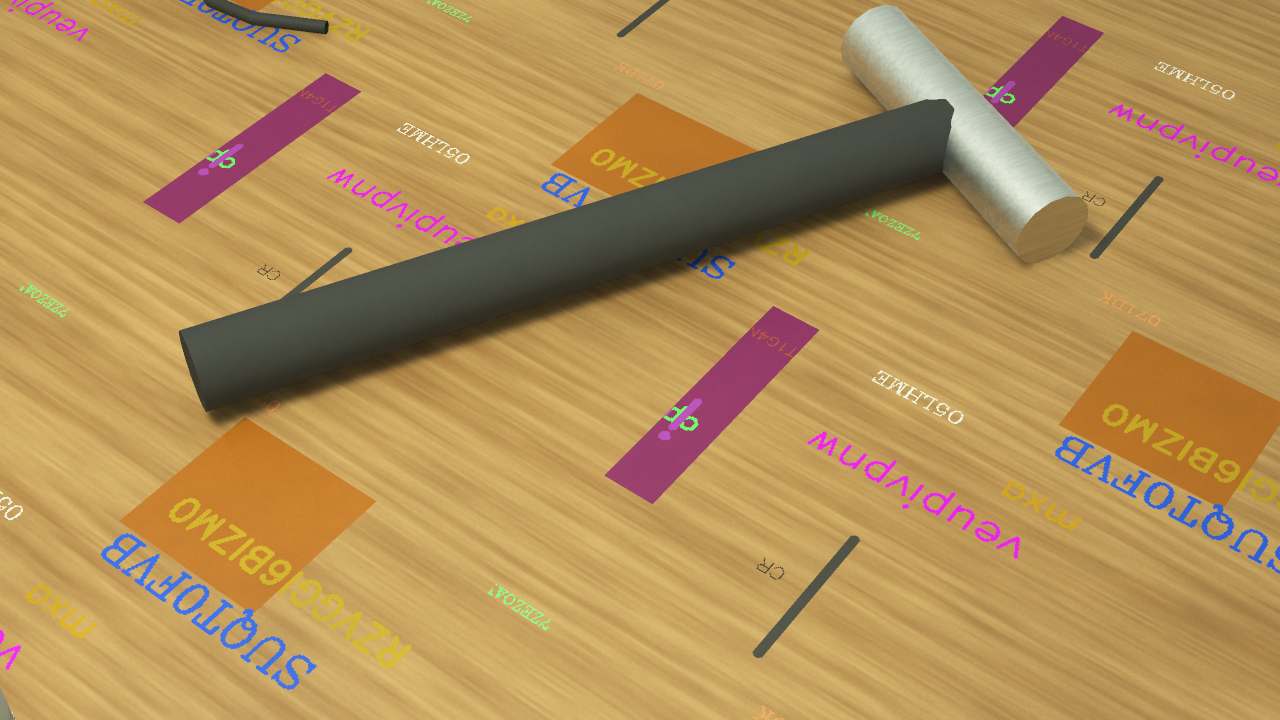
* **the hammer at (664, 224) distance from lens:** 558mm
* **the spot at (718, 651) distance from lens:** 476mm
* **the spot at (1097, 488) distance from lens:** 516mm
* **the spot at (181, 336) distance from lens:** 522mm
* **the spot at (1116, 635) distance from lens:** 481mm
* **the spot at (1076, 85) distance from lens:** 642mm
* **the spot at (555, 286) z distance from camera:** 550mm
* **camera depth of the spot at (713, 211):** 563mm
